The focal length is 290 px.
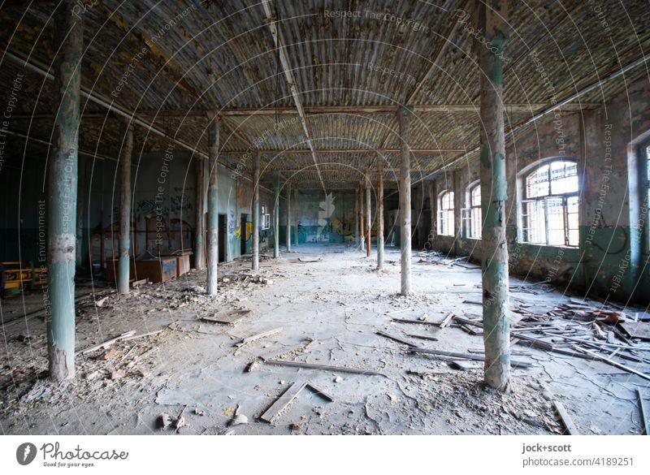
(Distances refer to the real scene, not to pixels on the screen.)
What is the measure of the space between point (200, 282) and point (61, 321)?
6820mm

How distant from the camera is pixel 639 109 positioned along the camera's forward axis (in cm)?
668

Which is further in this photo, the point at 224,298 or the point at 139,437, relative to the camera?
the point at 224,298

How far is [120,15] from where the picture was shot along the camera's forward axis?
5402 mm

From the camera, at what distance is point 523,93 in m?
7.36

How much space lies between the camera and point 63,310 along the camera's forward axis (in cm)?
378

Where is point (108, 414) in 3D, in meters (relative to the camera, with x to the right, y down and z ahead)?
(-2.37, 1.94, 3.13)

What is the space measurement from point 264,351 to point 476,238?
15194 mm

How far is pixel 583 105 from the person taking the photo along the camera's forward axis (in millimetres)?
7582

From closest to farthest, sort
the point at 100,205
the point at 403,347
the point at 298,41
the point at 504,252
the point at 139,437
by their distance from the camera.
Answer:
1. the point at 139,437
2. the point at 504,252
3. the point at 403,347
4. the point at 298,41
5. the point at 100,205

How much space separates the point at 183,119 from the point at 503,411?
1095cm

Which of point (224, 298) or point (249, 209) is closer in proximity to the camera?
point (224, 298)

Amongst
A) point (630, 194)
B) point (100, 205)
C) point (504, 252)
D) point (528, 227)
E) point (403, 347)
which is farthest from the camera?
point (100, 205)

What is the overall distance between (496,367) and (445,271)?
34.9 feet

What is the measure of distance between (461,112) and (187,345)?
9.37m

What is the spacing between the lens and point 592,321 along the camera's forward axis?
574cm

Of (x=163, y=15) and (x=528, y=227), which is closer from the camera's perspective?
(x=163, y=15)

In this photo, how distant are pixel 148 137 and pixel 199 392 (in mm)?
12015

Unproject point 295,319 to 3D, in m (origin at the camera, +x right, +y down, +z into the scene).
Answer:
(-0.67, 1.86, 6.48)

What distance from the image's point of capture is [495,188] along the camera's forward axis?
3.32 m

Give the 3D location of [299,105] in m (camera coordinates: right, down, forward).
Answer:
(-0.69, -3.54, 7.67)

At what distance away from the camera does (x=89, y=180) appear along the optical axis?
1349 cm

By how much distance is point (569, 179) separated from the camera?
9.15 meters
